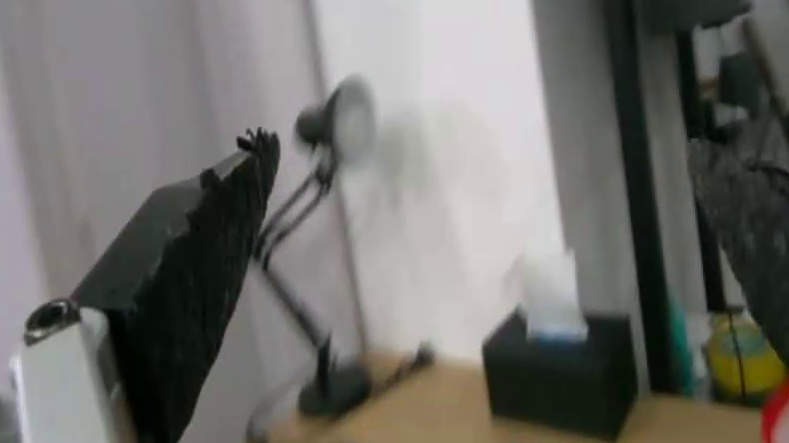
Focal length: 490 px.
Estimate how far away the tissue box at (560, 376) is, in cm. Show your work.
Actual size ≈ 22.1 cm
Edge pixels: (485, 374), (635, 379)
Apparent size = sqrt((635 - 485)^2 + (379 - 374)^2) = 150 px
Distance = focal length * actual size / apparent size = 490 * 22.1 / 150 = 72.2 cm
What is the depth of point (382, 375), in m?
0.994
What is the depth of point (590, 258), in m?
0.852
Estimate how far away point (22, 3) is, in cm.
86.1
